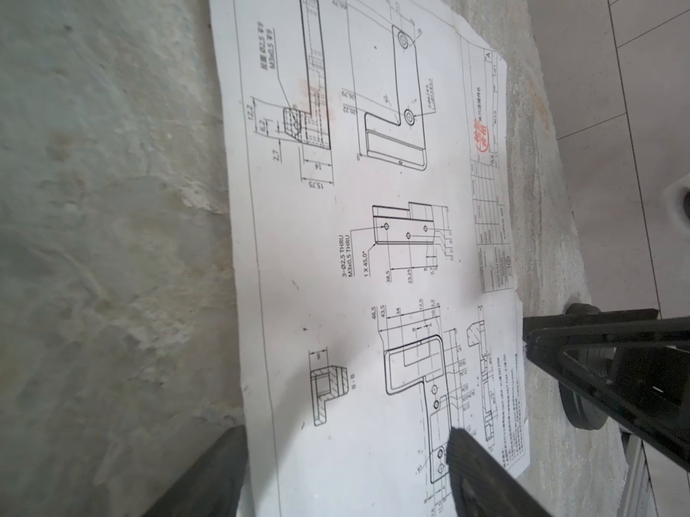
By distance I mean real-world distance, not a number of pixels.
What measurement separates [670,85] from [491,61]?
9.54 inches

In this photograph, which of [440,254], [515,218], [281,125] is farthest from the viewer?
[515,218]

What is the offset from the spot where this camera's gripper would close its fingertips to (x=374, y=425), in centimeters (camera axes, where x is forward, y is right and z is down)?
(3.7, 1.3, 1.6)

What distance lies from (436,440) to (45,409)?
0.160m

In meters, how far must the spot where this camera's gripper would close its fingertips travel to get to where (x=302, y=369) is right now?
0.030

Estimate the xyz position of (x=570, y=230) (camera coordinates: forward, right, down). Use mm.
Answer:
(315, 249, -28)

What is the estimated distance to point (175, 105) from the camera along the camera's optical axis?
0.095 metres

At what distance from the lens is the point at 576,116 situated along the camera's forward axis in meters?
0.367

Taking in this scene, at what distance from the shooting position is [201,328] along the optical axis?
0.092 meters

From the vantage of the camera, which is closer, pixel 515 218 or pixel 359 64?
pixel 359 64

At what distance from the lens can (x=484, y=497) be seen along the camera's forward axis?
0.067 m

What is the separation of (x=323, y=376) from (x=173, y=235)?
0.239ft

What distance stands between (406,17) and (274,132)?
117 mm

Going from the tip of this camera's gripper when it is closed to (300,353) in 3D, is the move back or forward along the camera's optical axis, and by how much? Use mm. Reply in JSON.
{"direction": "forward", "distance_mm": 20}

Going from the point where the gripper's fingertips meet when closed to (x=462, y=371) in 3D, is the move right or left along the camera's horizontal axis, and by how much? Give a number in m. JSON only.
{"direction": "right", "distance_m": 0.071}

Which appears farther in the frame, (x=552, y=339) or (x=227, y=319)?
(x=552, y=339)

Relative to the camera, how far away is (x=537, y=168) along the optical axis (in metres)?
0.270

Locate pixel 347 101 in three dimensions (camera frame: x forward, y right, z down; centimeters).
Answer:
(13.7, 0.1, -6.8)

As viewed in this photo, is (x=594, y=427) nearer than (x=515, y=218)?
No

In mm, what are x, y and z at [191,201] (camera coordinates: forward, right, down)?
(95, -49, -17)

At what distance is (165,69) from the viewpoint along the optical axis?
95 millimetres

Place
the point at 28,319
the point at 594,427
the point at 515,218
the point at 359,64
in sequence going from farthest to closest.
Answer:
1. the point at 594,427
2. the point at 515,218
3. the point at 359,64
4. the point at 28,319

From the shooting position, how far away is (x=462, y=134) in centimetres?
19.4

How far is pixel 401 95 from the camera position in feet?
0.526

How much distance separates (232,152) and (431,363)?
13.4 cm

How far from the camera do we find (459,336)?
0.172 metres

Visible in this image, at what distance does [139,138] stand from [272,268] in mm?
54
